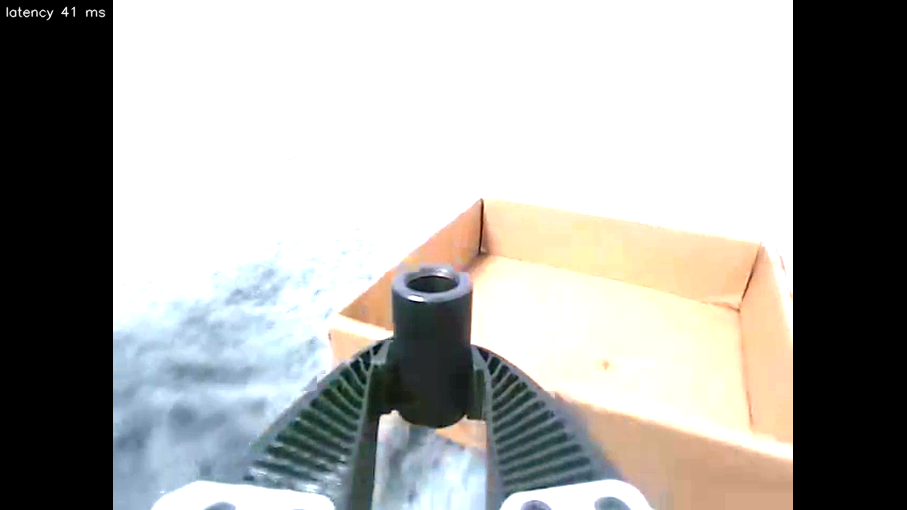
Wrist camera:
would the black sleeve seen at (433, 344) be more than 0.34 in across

Yes.

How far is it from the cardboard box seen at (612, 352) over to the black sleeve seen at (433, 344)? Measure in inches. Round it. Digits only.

7

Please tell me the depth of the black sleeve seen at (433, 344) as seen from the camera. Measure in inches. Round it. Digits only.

4

